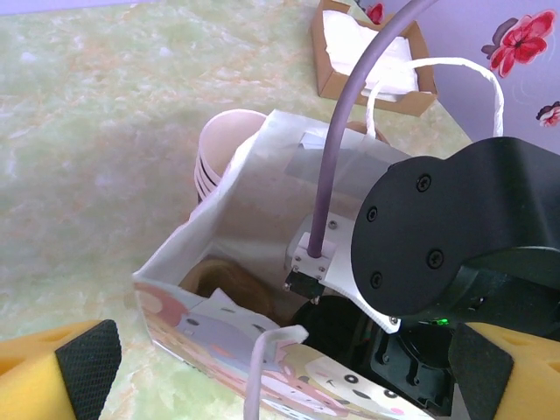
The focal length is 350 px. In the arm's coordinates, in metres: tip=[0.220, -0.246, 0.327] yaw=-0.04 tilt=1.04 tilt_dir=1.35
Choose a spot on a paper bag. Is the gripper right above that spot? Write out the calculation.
Paper bag: pixel (265, 165)
Where the gripper would land: (199, 376)
Gap right in the picture ≈ 0.009 m
Gap up in the picture ≈ 0.102 m
Picture right, in the arm's axes = (cos(yaw), sin(yaw)) = (cos(-0.04), sin(-0.04)) = (0.999, -0.040)
Picture up, in the arm's axes = (-sin(yaw), cos(yaw)) = (0.040, 0.999)
Move = gap right * picture right + gap up * picture up = 0.009 * (0.999, -0.040) + 0.102 * (0.040, 0.999) = (0.013, 0.102) m
New position = tip + move = (0.220, -0.246) + (0.013, 0.102) = (0.233, -0.144) m
Distance to move = sqrt(0.013^2 + 0.102^2) = 0.103 m
Lined up (within 0.02 m)? 0.103 >= 0.02, so no
